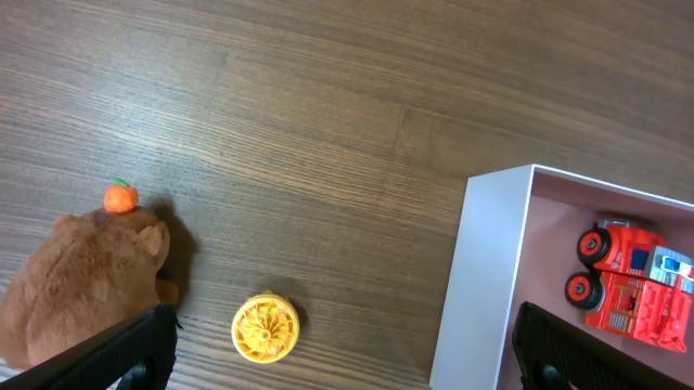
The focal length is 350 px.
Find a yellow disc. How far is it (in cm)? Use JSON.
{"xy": [265, 327], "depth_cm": 26.7}
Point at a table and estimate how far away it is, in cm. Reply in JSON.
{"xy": [326, 129], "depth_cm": 31.2}
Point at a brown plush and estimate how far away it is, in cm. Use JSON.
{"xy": [75, 287], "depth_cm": 20.0}
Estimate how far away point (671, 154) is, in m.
0.36
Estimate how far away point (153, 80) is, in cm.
29.3
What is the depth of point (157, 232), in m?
0.24
